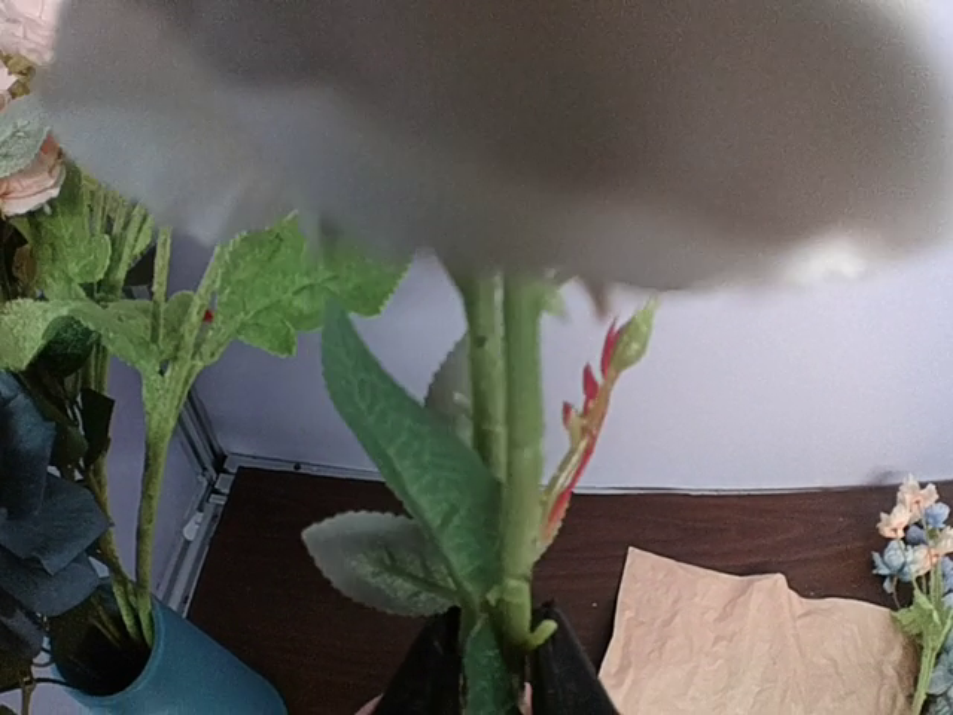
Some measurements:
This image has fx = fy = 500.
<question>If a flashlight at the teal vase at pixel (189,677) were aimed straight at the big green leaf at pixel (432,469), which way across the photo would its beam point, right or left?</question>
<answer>Right</answer>
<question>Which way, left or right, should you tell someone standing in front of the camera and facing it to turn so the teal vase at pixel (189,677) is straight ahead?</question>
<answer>Right</answer>
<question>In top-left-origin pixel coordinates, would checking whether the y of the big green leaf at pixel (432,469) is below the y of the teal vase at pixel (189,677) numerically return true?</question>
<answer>Yes</answer>
